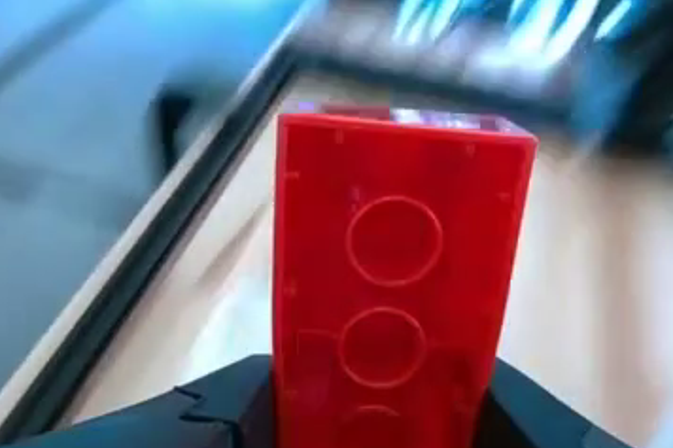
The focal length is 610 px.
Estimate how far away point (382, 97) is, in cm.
60.3
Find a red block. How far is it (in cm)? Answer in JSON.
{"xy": [401, 178], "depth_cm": 7.6}
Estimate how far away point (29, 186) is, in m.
1.751
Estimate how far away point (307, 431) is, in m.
0.089
